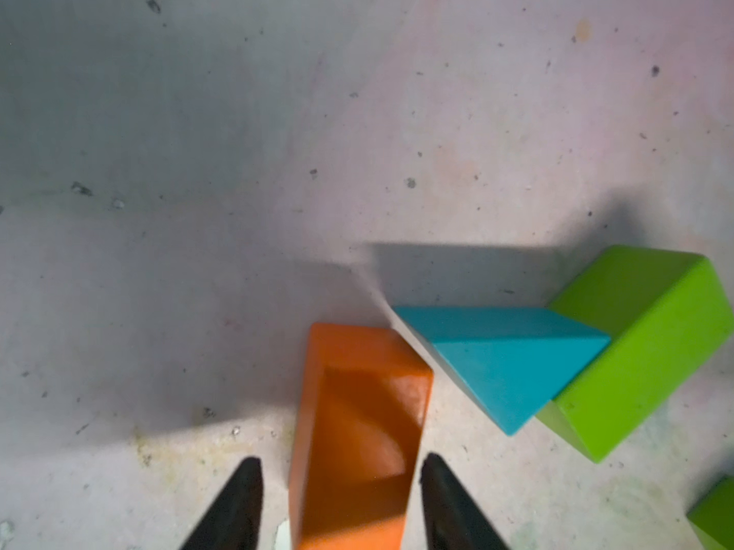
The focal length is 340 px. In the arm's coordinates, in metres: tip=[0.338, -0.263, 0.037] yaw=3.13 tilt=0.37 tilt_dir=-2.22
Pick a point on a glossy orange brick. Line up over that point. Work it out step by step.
Glossy orange brick: at (366, 375)
Spot straight below the gripper: (343, 453)
Offset right in the image: about 0.004 m
Offset up in the image: about 0.027 m
Image right, in the arm's axes = (cos(yaw), sin(yaw)) = (cos(3.13), sin(3.13)) = (-1.000, 0.012)
Image up, in the arm's axes = (-sin(yaw), cos(yaw)) = (-0.012, -1.000)
Move = offset right * image right + offset up * image up = 0.004 * (-1.000, 0.012) + 0.027 * (-0.012, -1.000) = (-0.004, -0.027) m
Goal = tip + move = (0.338, -0.263) + (-0.004, -0.027) = (0.334, -0.290) m
Distance to move = sqrt((-0.004)^2 + (-0.027)^2) = 0.027 m
Lined up before the move (within 0.02 m)? 0.027 >= 0.02, so no
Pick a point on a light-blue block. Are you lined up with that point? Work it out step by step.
Light-blue block: at (513, 354)
Spot straight below the gripper: (343, 453)
Offset right in the image: about 0.045 m
Offset up in the image: about 0.027 m
Image right, in the arm's axes = (cos(yaw), sin(yaw)) = (cos(3.13), sin(3.13)) = (-1.000, 0.012)
Image up, in the arm's axes = (-sin(yaw), cos(yaw)) = (-0.012, -1.000)
Move = offset right * image right + offset up * image up = 0.045 * (-1.000, 0.012) + 0.027 * (-0.012, -1.000) = (-0.045, -0.026) m
Goal = tip + move = (0.338, -0.263) + (-0.045, -0.026) = (0.293, -0.289) m
Distance to move = sqrt((-0.045)^2 + (-0.026)^2) = 0.052 m
Lined up (within 0.02 m)? 0.052 >= 0.02, so no
